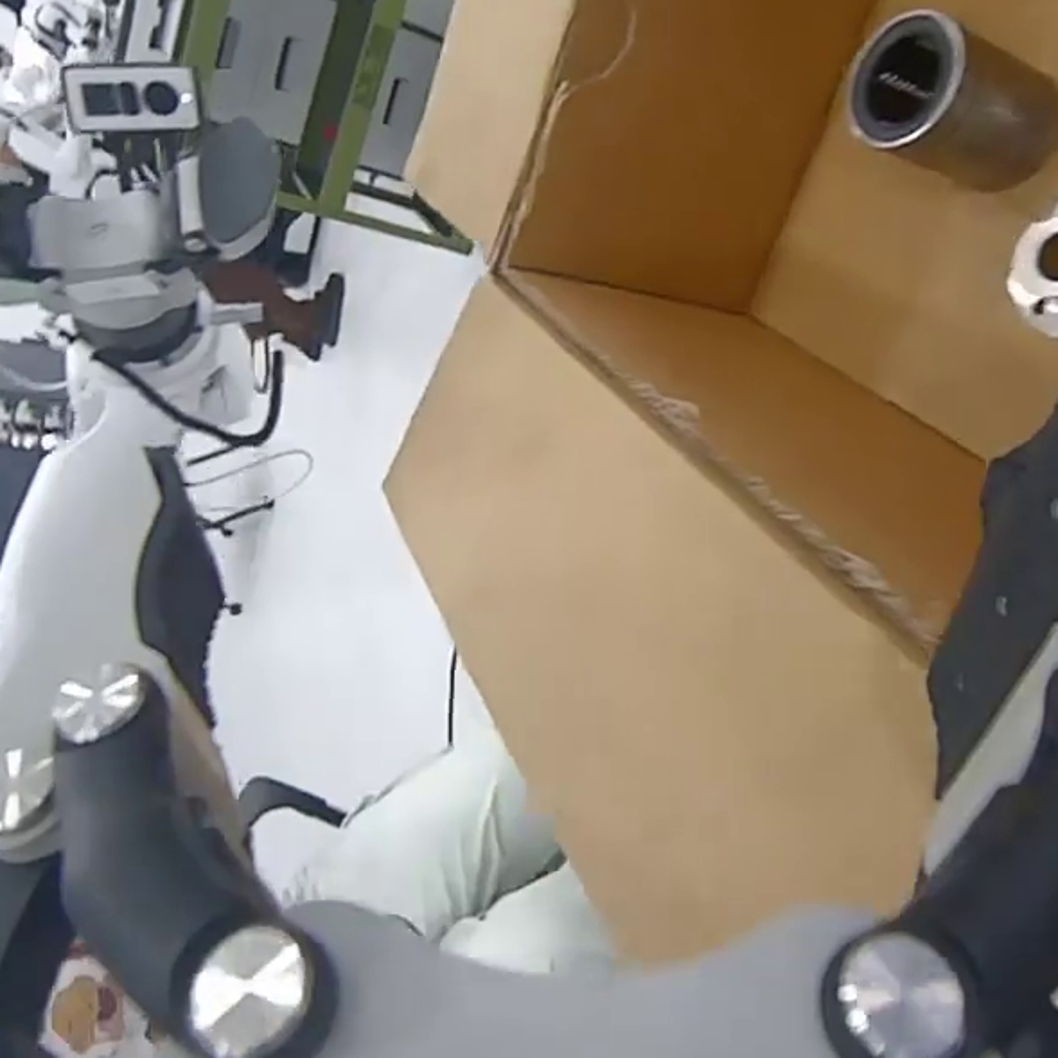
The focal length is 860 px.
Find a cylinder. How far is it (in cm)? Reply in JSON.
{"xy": [960, 105], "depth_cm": 30.1}
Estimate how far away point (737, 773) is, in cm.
22.0
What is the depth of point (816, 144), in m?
0.444
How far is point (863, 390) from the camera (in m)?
0.393
